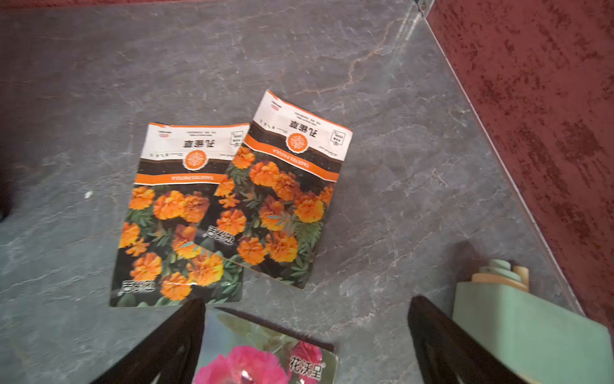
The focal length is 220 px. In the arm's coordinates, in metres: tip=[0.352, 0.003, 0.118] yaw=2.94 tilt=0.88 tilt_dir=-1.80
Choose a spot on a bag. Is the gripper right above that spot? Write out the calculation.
Bag: at (171, 267)
Spot straight below the gripper: (300, 301)
Error right in the image ≈ -0.116 m
Error up in the image ≈ 0.024 m
Image right, in the arm's axes = (cos(yaw), sin(yaw)) = (cos(2.94), sin(2.94)) = (-0.980, 0.200)
Image up, in the arm's axes = (-sin(yaw), cos(yaw)) = (-0.200, -0.980)
Move = error right × image right + error up × image up = -0.116 × (-0.980, 0.200) + 0.024 × (-0.200, -0.980) = (0.109, -0.047) m
New position = tip + move = (0.352, 0.003) + (0.109, -0.047) = (0.461, -0.044) m
Distance to move = √(0.109² + (-0.047)²) = 0.119 m
Lined up (within 0.02 m)? 0.119 ≥ 0.02, so no
